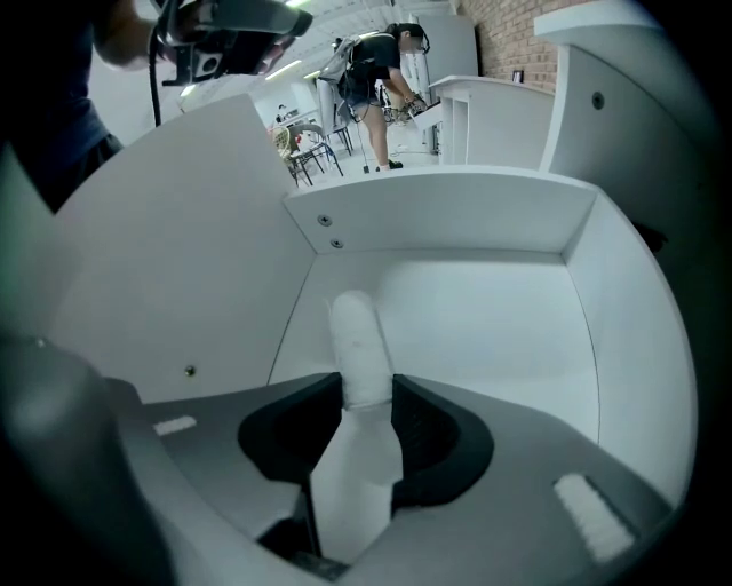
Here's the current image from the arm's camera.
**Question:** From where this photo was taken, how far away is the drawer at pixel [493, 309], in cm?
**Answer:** ~12.8 centimeters

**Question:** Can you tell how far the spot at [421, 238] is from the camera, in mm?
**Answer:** ~158 millimeters

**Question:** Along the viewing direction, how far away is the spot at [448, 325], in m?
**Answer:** ~0.132 meters

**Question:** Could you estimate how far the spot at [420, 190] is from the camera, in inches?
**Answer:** ~4.7 inches

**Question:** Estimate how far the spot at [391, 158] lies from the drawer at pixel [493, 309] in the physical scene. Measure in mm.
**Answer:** ~2287 millimeters

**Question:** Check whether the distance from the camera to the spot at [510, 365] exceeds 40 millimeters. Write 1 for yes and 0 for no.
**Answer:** 1

